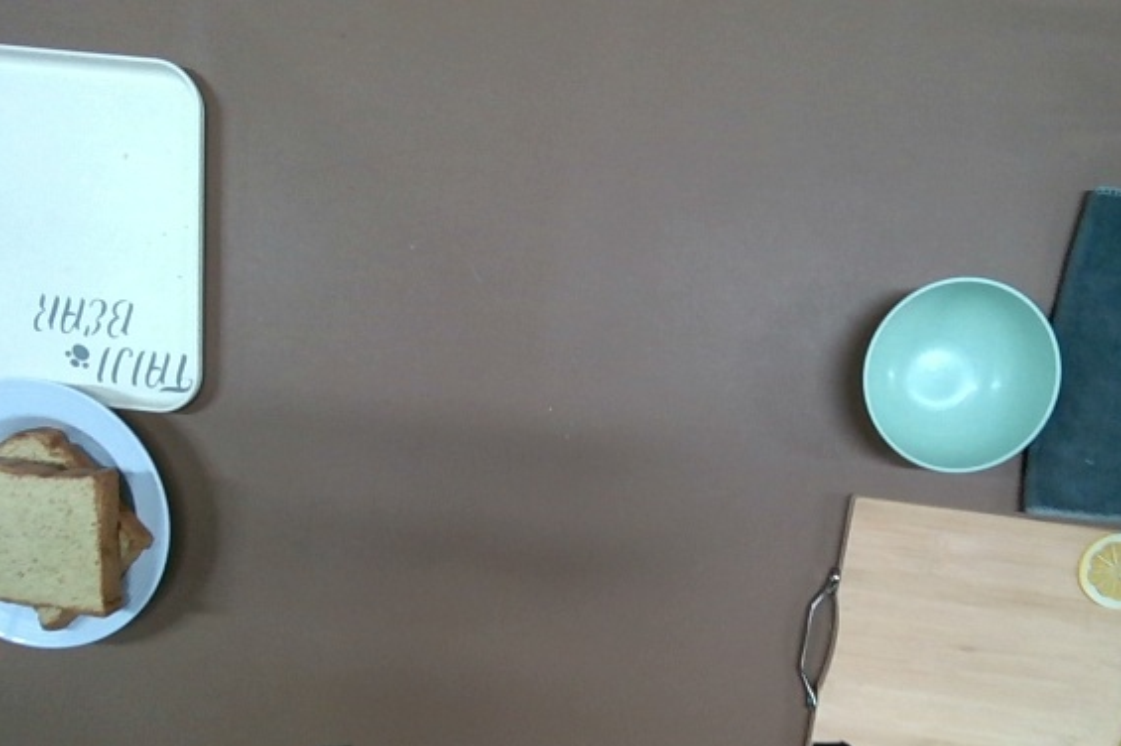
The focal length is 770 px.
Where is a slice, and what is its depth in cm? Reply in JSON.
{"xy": [58, 514], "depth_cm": 56.6}
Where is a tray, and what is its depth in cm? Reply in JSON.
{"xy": [102, 155], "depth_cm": 59.2}
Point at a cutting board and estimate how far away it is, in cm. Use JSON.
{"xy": [979, 683], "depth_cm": 59.5}
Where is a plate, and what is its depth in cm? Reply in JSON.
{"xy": [26, 403], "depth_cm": 59.6}
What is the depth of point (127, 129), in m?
0.587
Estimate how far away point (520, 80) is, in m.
0.564
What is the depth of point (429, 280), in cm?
59.0
